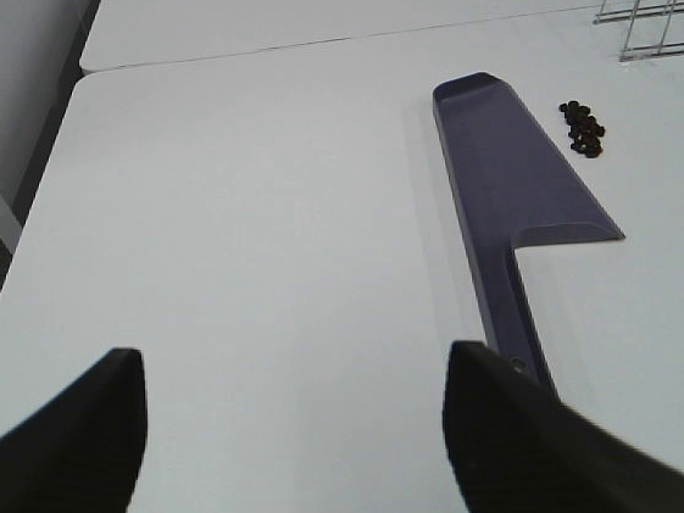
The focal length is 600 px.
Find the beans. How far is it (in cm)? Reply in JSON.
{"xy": [583, 128], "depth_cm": 54.7}
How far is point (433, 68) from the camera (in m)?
0.635
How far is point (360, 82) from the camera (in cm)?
63.4
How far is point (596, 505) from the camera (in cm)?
6.8
